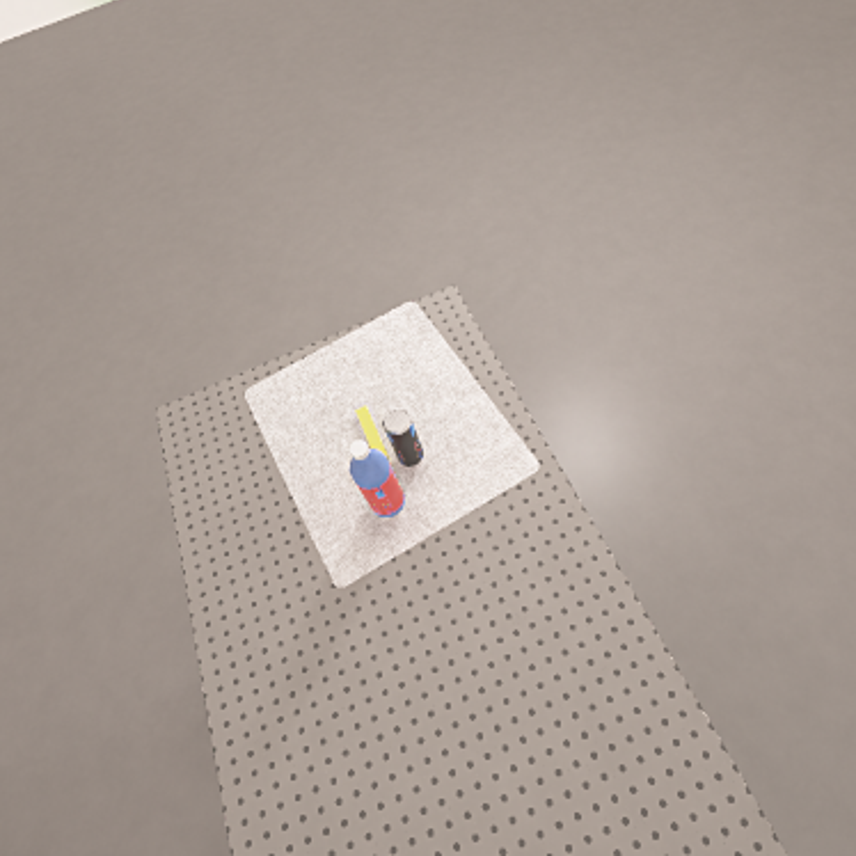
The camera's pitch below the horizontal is 58 deg.
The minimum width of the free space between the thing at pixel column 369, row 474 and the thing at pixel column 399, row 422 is 4cm.
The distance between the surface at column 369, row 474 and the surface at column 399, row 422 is 13cm.
